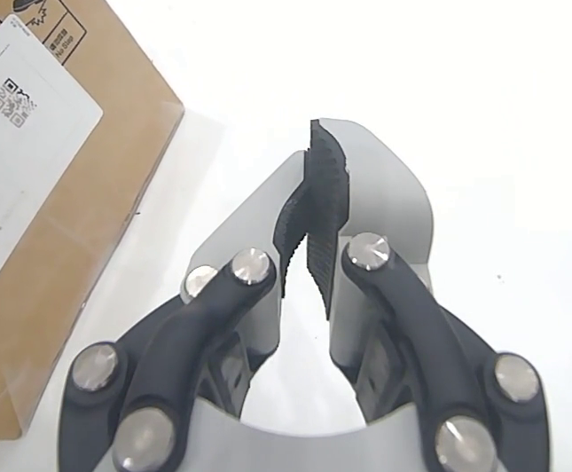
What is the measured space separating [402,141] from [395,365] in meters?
0.213

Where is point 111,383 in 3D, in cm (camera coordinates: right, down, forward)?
(-2.9, 2.4, 7.6)

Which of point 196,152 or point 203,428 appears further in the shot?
point 196,152

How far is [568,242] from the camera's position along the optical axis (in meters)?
0.218

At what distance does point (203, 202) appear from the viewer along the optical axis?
29.7 cm

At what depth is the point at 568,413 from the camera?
7.72 inches

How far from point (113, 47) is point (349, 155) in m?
0.216

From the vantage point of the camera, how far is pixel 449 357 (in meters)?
0.072

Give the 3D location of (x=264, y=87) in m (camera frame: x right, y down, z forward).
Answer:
(-0.019, -0.115, 0.319)

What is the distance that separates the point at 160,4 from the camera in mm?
392

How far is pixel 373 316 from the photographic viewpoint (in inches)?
3.39

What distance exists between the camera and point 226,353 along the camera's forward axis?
0.085m

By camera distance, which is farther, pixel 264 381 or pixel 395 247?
pixel 264 381

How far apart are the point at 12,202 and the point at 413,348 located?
8.79 inches

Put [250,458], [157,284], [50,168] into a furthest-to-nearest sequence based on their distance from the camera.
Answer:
[157,284] > [50,168] > [250,458]

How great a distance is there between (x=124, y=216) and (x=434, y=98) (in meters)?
0.225

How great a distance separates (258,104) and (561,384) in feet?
0.836

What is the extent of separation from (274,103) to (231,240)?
0.773 ft

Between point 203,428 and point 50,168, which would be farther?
point 50,168

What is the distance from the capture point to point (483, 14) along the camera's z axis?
28.3 centimetres

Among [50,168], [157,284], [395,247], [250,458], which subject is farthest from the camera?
[157,284]

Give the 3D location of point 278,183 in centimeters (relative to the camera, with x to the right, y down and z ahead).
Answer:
(-0.3, -1.4, 11.1)

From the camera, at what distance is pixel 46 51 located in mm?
215
